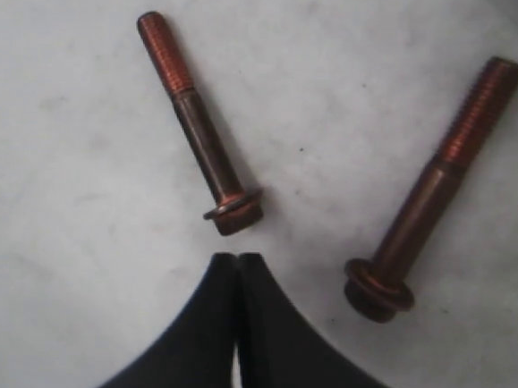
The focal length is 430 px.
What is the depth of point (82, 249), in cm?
18.5
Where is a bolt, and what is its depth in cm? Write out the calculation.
Location: (377, 292)
Endpoints: (365, 315), (478, 77)
Apparent size = √((478 - 365)² + (315 - 77)²) = 263 px
Actual size ≈ 7.1 cm
Distance = focal length × actual size / apparent size = 430 × 7.1 / 263 = 11.6 cm
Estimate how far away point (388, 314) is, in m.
0.124
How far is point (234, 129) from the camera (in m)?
0.144
